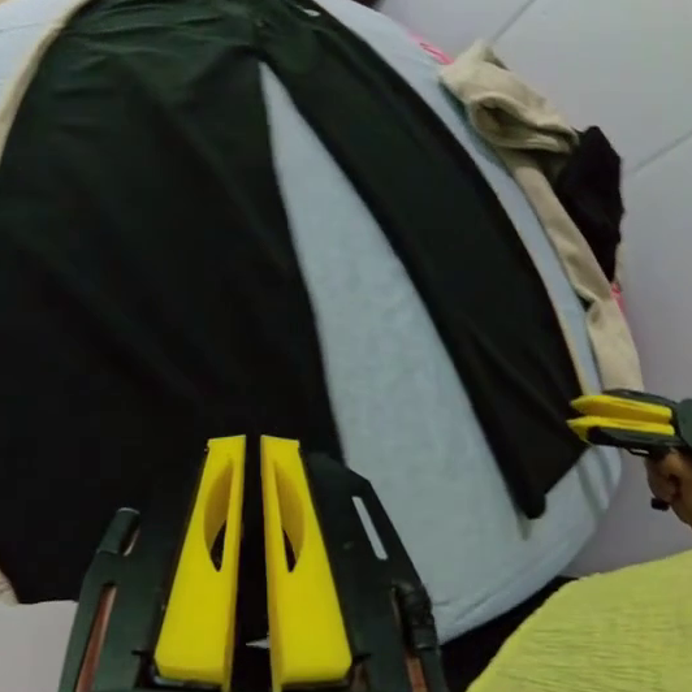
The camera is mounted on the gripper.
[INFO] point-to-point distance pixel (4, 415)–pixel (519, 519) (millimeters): 429
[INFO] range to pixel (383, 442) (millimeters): 268
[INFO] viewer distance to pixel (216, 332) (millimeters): 222
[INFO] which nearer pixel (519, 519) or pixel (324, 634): pixel (324, 634)
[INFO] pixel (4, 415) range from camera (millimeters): 143
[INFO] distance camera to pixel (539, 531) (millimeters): 334
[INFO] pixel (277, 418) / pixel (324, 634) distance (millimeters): 171
